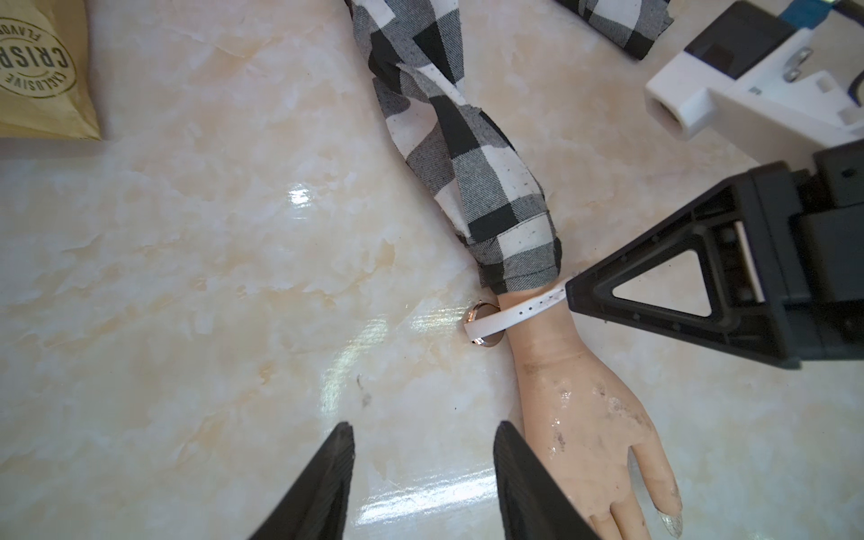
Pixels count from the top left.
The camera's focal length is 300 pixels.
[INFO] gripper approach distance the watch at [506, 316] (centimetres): 9.2
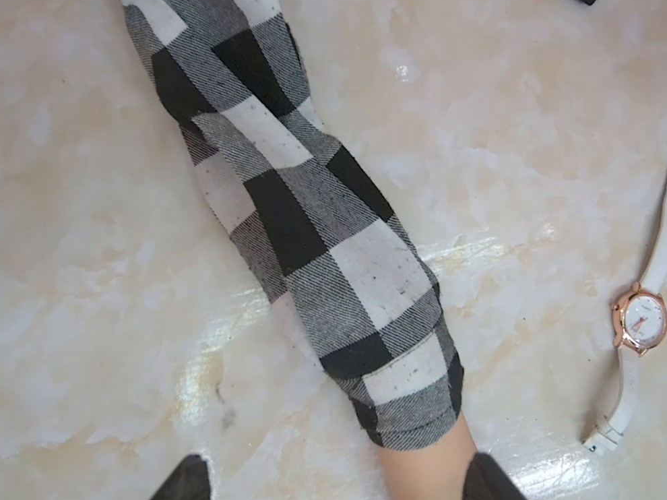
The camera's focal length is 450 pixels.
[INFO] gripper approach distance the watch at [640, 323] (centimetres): 14.4
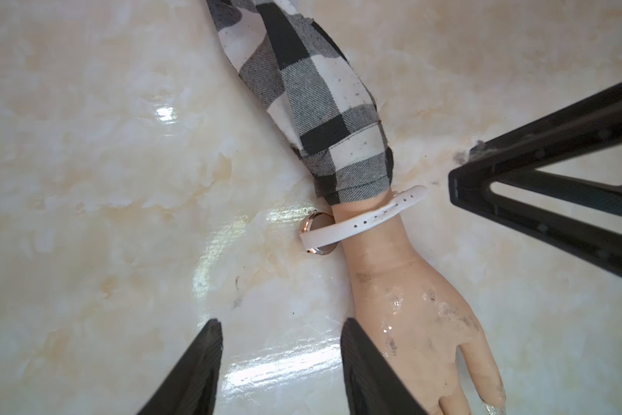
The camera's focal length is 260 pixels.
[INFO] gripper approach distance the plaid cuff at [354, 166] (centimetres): 8.2
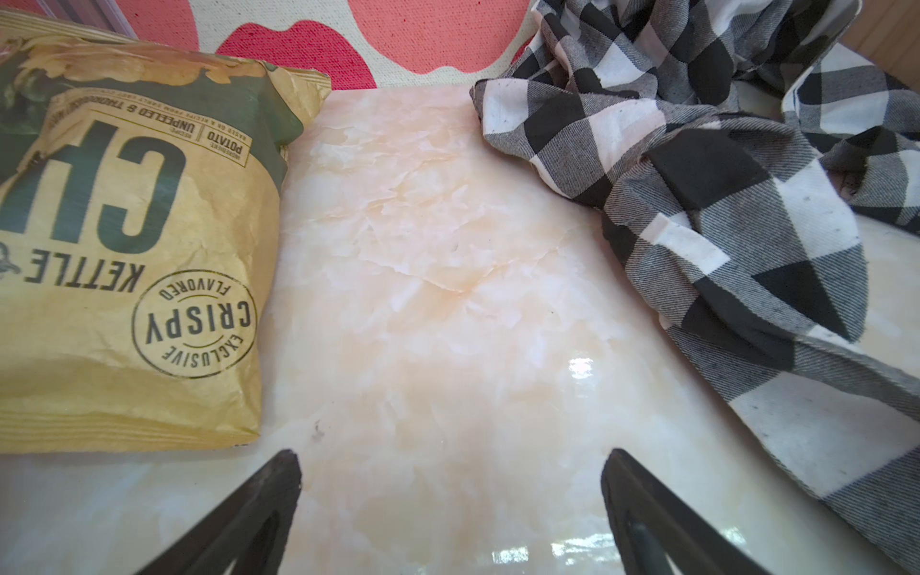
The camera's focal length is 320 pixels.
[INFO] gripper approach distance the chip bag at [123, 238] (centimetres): 6.7
